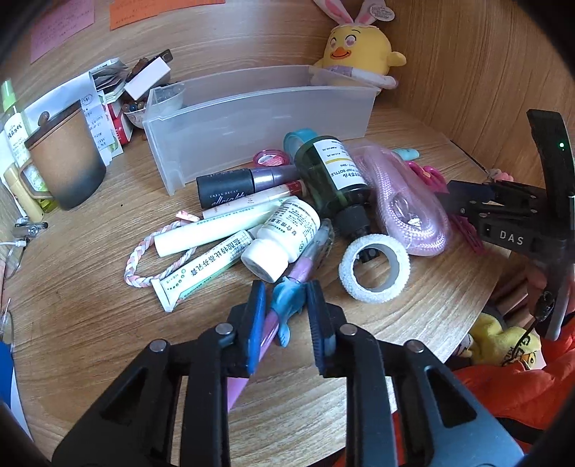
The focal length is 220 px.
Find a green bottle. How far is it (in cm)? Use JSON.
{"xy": [336, 185], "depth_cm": 13.7}
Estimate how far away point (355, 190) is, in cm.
13.6
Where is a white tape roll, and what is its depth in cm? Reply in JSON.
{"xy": [386, 244], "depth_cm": 11.0}
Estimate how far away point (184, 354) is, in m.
0.061
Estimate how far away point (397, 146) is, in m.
0.261
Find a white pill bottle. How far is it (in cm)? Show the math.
Position in the image: (292, 226)
Endpoints: (263, 225), (300, 253)
Apparent size = √((300 − 263)² + (253 − 225)²) = 46 px
True size ≈ 2.7 cm
Distance = focal length × true size / apparent size = 220 × 2.7 / 46 = 12.9 cm
